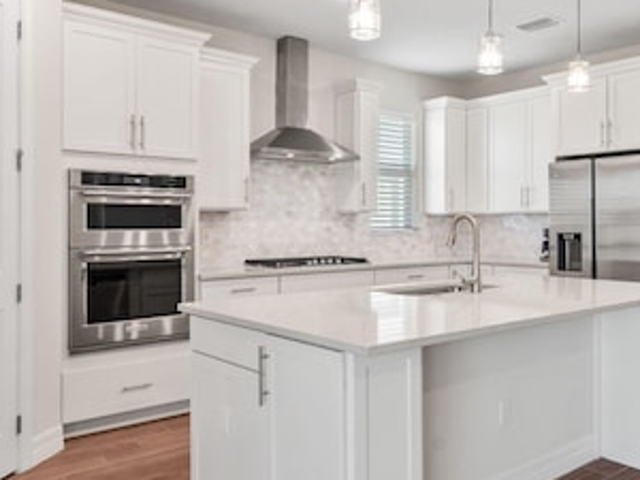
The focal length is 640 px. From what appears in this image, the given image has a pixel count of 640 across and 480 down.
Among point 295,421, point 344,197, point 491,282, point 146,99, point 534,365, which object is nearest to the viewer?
point 295,421

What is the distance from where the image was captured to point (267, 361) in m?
2.21

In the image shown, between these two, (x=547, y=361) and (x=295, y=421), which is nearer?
(x=295, y=421)

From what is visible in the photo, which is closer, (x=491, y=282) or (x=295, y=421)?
(x=295, y=421)

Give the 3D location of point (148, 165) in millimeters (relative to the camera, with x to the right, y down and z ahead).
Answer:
(-1019, -458, 4052)

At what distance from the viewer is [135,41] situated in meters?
3.98

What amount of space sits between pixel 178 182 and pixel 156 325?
89 centimetres

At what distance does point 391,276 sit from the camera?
5.16m

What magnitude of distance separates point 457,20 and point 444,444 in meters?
3.25

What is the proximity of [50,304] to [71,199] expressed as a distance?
22.8 inches

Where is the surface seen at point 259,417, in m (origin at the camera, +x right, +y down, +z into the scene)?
(-0.20, 0.60, 2.26)

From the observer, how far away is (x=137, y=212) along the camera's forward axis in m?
3.97

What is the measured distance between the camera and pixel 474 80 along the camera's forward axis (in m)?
6.53

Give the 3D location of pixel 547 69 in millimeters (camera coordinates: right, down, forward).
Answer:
(2177, -1628, 5859)

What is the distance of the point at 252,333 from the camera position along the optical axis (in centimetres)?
228

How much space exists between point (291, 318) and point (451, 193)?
4.11 m

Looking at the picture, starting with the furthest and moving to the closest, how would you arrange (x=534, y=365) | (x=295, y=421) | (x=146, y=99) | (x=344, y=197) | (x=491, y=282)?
(x=344, y=197) > (x=146, y=99) > (x=491, y=282) > (x=534, y=365) > (x=295, y=421)

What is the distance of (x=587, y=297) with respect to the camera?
2623mm

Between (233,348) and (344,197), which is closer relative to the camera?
(233,348)

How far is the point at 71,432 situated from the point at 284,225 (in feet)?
7.25

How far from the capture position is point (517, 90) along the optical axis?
233 inches

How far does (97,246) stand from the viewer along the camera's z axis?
380cm

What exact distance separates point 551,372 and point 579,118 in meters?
2.73
